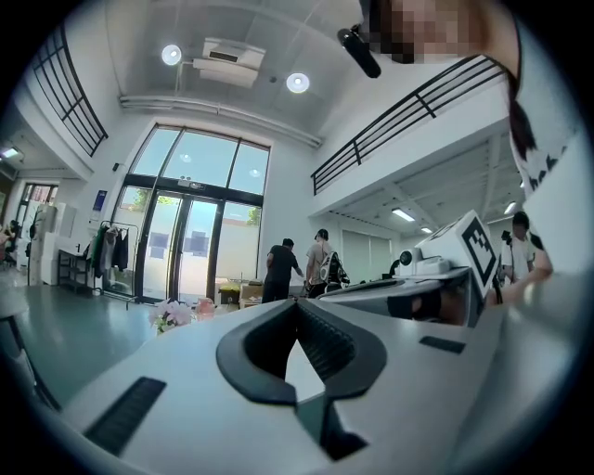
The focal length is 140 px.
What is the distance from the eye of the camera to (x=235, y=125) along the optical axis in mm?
2919

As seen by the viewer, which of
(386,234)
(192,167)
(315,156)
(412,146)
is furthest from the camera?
(386,234)

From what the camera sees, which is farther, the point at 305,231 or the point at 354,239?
the point at 354,239

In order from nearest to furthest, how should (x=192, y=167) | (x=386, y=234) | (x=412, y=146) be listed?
1. (x=412, y=146)
2. (x=192, y=167)
3. (x=386, y=234)

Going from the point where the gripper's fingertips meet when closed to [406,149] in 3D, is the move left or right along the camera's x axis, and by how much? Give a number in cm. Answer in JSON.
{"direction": "right", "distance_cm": 147.1}

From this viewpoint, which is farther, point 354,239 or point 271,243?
point 354,239

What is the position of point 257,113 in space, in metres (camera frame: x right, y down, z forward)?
(-0.974, -3.127, 2.946)

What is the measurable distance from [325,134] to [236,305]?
4752 millimetres

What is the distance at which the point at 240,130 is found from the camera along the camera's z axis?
2984 mm

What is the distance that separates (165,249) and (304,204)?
128.19 inches

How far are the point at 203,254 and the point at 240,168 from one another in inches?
86.82

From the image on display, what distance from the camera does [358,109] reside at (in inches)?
93.82

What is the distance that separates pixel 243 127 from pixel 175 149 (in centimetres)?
179.7

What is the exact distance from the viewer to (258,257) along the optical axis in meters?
2.846

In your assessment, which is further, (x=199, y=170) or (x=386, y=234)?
(x=386, y=234)

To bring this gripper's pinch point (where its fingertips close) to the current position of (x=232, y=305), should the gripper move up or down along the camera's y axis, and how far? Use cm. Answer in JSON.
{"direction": "down", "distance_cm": 126.8}

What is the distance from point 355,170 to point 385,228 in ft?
12.514

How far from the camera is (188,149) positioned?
263.0 centimetres

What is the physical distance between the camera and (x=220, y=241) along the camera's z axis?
2721mm

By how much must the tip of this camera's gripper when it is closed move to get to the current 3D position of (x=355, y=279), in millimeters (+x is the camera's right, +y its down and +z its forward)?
(1895, 1415, 3920)

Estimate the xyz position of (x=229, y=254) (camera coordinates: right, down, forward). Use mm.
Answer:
(-1357, 460, 2748)

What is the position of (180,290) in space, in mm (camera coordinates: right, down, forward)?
(-2256, 1153, 2194)

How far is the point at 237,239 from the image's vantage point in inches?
113.20

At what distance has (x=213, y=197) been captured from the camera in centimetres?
276.5

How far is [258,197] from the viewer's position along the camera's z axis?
10.485 feet

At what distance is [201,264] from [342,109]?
493.4 cm

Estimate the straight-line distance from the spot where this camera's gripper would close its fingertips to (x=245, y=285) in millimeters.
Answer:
2469
